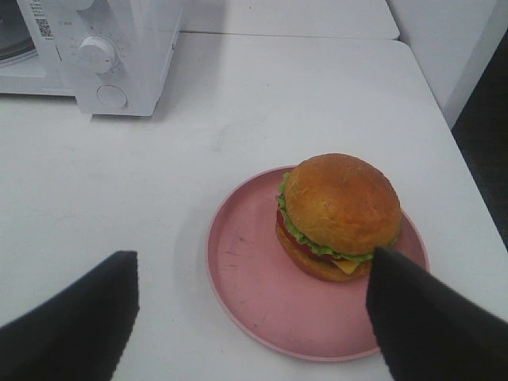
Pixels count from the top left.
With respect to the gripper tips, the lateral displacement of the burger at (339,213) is 7.2 cm right.
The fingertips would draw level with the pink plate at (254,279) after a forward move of 21.7 cm.
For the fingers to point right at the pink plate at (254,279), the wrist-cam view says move down.
